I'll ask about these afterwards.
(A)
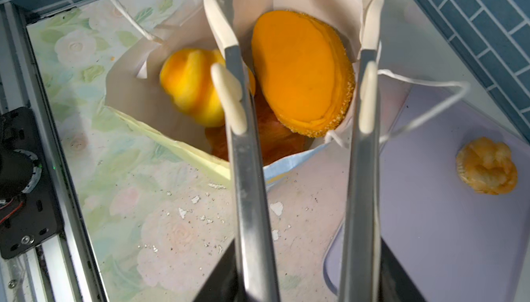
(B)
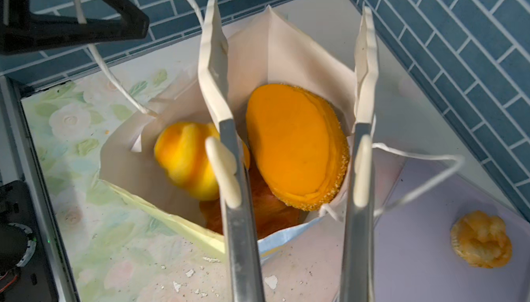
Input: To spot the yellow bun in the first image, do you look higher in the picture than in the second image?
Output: yes
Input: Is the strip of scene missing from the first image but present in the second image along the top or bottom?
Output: top
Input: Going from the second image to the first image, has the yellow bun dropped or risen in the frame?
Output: risen
